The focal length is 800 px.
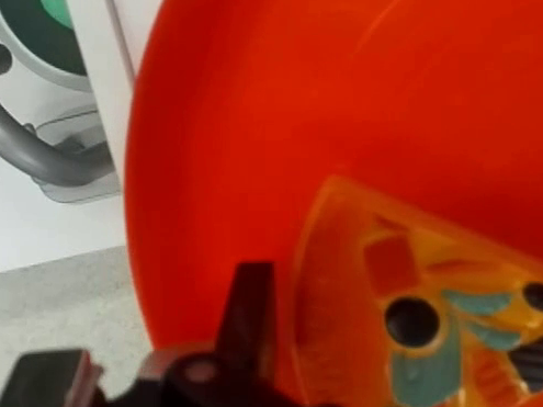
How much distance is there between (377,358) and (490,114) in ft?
0.18

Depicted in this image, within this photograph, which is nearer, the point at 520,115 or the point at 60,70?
the point at 520,115

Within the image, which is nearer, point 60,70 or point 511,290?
point 511,290

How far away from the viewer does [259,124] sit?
0.559ft

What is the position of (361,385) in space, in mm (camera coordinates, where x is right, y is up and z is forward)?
(19, -38, 167)

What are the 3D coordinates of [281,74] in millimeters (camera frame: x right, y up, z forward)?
(2, 27, 167)

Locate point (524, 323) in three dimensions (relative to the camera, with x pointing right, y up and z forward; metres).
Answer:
(0.052, -0.025, 0.161)

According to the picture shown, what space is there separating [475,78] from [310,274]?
5.3cm

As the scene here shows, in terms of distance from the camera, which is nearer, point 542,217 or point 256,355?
point 256,355

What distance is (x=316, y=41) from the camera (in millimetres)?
164

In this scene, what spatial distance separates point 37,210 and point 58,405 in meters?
0.51

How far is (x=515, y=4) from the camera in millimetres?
156

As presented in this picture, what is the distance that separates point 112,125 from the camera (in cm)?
18.2

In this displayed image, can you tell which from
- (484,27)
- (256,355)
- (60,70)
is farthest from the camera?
(60,70)

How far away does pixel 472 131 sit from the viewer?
6.43 inches

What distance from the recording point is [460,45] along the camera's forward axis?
6.29 inches

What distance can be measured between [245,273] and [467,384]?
0.05m

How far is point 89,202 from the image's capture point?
591 millimetres

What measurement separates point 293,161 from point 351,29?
0.099 feet

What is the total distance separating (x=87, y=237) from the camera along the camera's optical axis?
595 mm

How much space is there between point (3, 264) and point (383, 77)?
50.2 centimetres

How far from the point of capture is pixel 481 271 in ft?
0.53

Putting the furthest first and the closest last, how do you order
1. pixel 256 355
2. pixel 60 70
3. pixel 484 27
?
pixel 60 70
pixel 484 27
pixel 256 355
